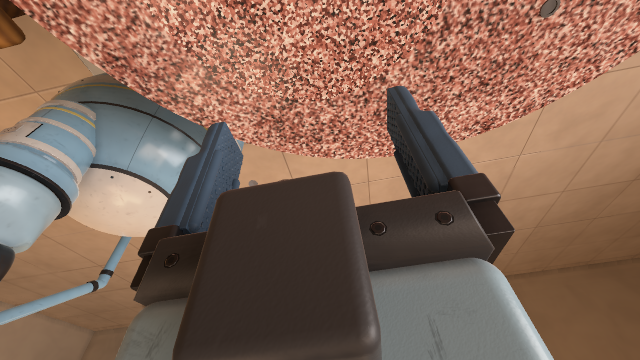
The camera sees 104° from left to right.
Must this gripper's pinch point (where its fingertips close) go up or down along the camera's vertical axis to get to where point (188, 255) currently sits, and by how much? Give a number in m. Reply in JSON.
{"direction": "down", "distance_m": 0.056}

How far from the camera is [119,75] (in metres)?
0.437

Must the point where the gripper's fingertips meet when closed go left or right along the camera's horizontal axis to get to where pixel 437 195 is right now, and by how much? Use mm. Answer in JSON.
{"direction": "right", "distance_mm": 41}

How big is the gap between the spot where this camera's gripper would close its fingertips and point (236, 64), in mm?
355

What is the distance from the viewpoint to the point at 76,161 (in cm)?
54.6

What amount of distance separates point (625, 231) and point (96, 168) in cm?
405.0

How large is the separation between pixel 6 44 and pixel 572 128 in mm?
2468

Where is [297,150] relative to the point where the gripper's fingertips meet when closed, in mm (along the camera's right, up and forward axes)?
(-45, 34, 423)

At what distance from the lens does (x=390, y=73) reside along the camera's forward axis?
1.523 feet

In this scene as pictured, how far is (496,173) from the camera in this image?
1.769 m

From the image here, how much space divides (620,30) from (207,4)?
27.14 inches

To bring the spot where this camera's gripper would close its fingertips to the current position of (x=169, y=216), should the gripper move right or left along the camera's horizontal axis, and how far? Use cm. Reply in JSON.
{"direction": "left", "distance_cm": 5.3}

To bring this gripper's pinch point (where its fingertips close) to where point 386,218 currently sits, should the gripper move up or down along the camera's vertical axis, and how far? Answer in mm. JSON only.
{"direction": "down", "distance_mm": 45}

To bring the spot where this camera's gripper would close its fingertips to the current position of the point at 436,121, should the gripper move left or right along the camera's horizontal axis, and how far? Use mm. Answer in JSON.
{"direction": "right", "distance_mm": 58}

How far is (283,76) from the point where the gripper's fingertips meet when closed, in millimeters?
343

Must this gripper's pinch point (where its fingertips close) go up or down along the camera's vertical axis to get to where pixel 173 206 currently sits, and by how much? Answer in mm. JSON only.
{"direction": "down", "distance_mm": 45}

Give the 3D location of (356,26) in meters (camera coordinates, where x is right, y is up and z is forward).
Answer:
(0.059, 0.247, 0.406)

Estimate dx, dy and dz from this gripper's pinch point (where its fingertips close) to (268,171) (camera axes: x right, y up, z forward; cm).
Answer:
(-32.4, 2.1, 146.5)

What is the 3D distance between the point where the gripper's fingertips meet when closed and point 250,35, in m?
0.337

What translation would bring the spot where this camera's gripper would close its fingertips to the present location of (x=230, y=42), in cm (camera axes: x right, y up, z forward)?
(-13.9, 19.0, 25.7)
